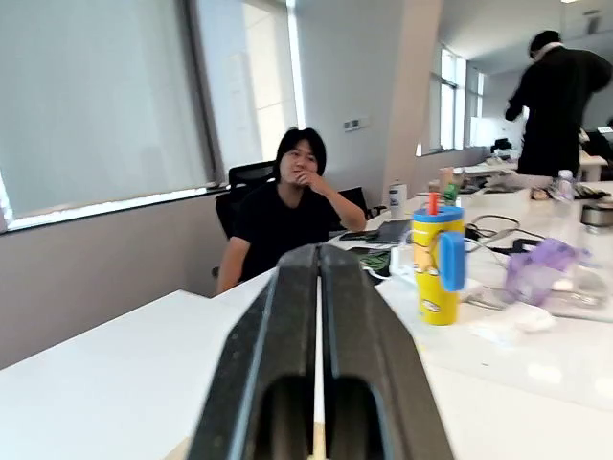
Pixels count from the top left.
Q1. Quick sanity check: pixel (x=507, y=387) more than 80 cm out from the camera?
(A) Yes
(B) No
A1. B

